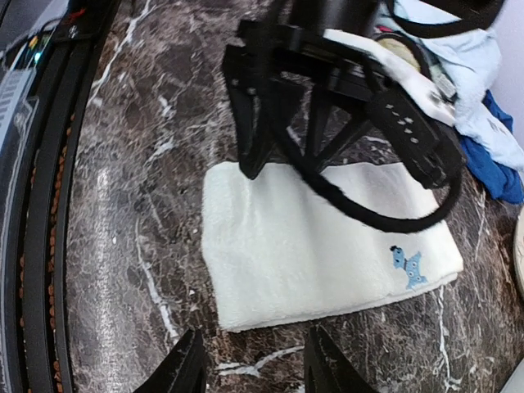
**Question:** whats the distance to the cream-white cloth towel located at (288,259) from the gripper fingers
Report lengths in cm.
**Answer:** I'd put it at 11.4 cm.

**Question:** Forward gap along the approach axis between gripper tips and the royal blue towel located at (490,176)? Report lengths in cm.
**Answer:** 22.2 cm or so.

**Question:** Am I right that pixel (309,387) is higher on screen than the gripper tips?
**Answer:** No.

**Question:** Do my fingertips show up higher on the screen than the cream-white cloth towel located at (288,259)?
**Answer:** No.

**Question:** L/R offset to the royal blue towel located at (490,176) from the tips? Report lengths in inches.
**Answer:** 13.1 in right, roughly.

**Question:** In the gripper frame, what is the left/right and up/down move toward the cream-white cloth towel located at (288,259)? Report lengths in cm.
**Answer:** Go 2.5 cm right and 4.3 cm down.

